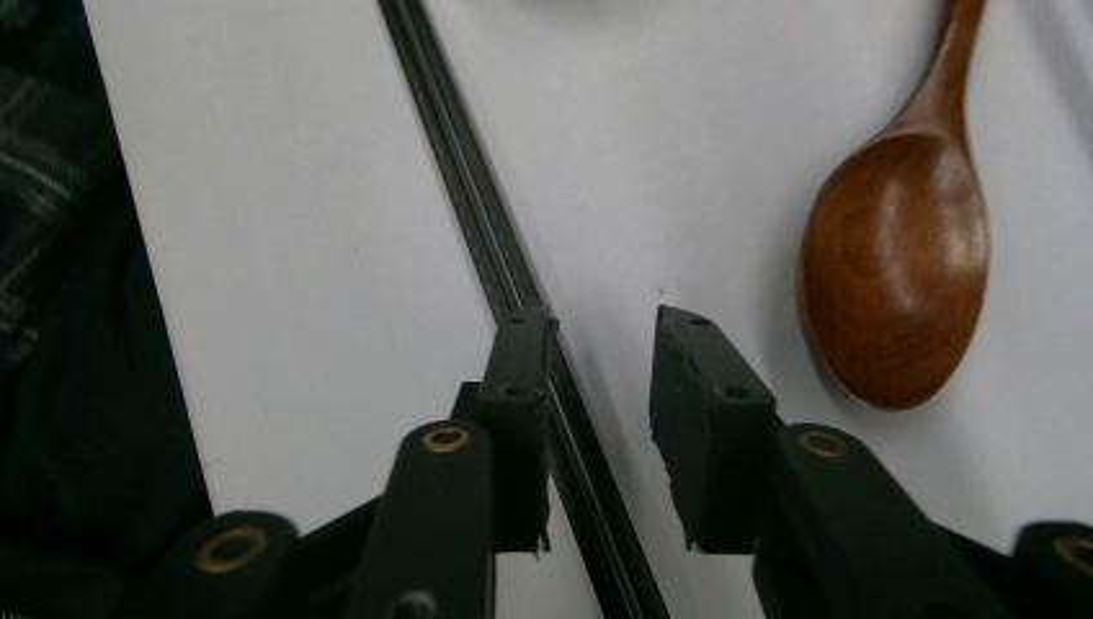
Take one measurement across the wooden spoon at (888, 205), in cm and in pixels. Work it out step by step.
Real span ≈ 3.5 cm
Edges: (815, 205), (983, 205)
Apparent span = 983 - 815 = 168 px
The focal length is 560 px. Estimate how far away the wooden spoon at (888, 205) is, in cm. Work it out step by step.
Distance = focal length × real span / apparent span = 560 × 3.5 / 168 = 11.7 cm
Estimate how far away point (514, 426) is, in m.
0.072
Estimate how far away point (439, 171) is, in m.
0.140
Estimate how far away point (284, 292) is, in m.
0.137
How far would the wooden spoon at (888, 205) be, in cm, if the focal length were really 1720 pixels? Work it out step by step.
Distance = focal length × real span / apparent span = 1720 × 3.5 / 168 = 35.8 cm
